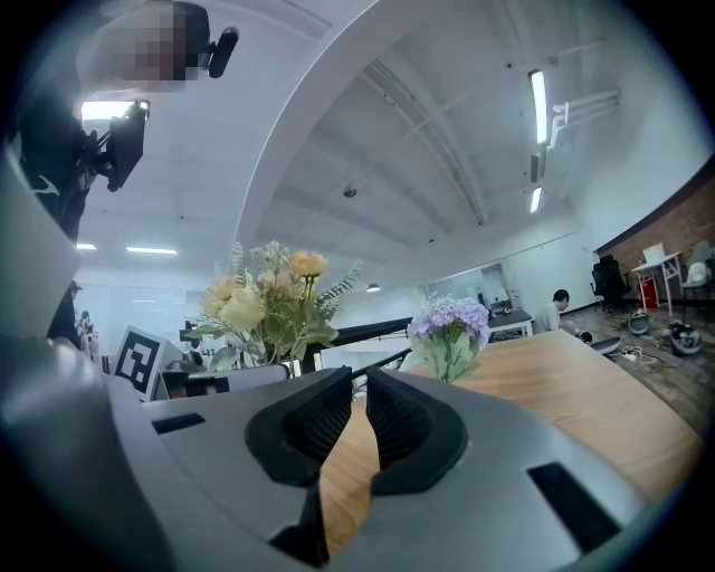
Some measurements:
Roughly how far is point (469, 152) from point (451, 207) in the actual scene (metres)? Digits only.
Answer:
1.81
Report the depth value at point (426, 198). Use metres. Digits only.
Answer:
3.59
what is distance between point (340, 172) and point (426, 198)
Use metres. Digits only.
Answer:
2.13
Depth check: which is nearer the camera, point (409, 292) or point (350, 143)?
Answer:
point (350, 143)
